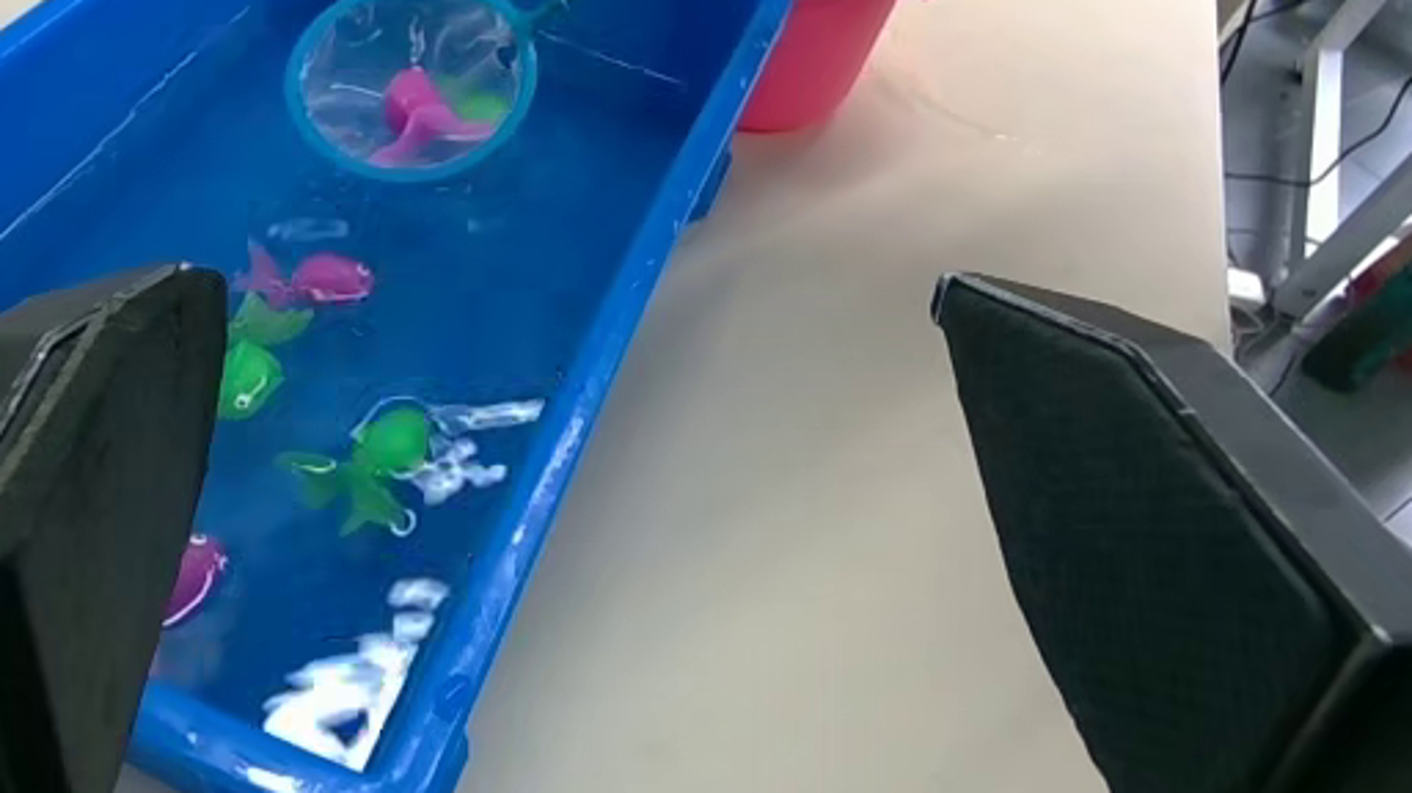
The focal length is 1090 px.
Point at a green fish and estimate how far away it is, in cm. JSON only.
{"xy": [254, 375], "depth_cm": 29.5}
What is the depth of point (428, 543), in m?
0.272
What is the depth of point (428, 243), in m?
0.345
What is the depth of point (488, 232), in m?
0.353
